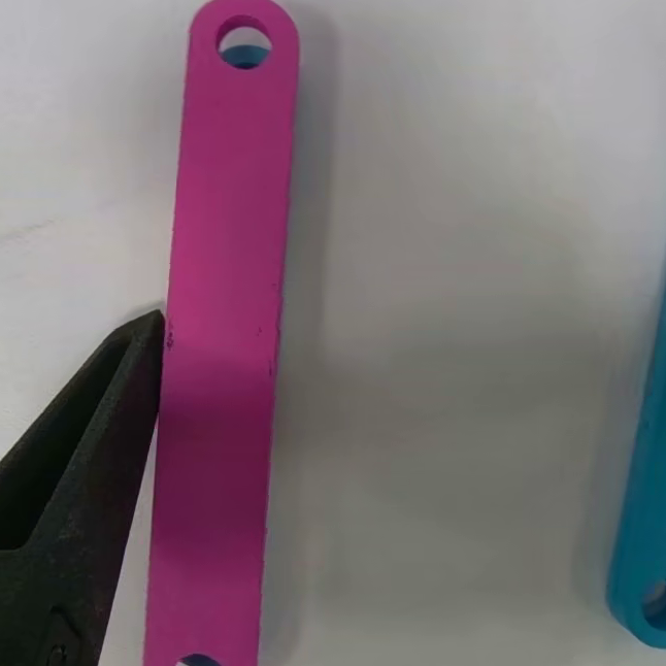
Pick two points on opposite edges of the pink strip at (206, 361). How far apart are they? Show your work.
True size ≈ 2.0 cm
Edges: (162, 358), (278, 366)
Size in the image = √((278 − 162)² + (366 − 358)²) = 116 px
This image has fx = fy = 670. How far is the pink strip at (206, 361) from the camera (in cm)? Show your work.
Depth = focal length × true size ÷ size in the image = 670 × 2.0 ÷ 116 = 11.6 cm
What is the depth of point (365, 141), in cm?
13.1
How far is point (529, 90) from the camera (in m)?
0.134
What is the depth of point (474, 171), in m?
0.133
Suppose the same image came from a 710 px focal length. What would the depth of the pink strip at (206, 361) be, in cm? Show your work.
Depth = focal length × true size ÷ size in the image = 710 × 2.0 ÷ 116 = 12.2 cm
